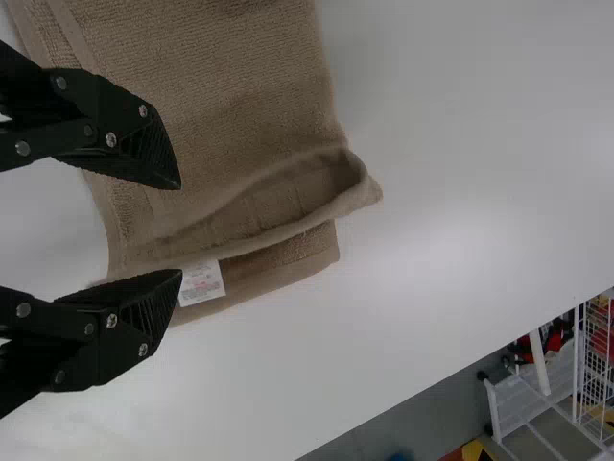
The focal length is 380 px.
- What's the z-distance of pixel (531, 57) from the camera? A rough figure will do.
- around 347 mm
- Please compare pixel (220, 123) and pixel (284, 337) and say which is nearer to the camera.
- pixel (220, 123)
- From where this photo was taken, how far away is pixel (377, 91)? A rough figure will do.
- around 311 mm
- Depth to pixel (389, 82), please. A rough figure will do.
- around 311 mm
- What's the depth of pixel (275, 178) in this frame? A rough figure will do.
- around 295 mm
- Find the depth of pixel (401, 272). A rough figure will do.
- around 377 mm
- Please determine how far apart pixel (284, 337) and pixel (275, 178) are. A rough figure will do.
- around 155 mm
- Tell me the distance between pixel (220, 123) and pixel (531, 57). A rough figure will do.
- around 293 mm
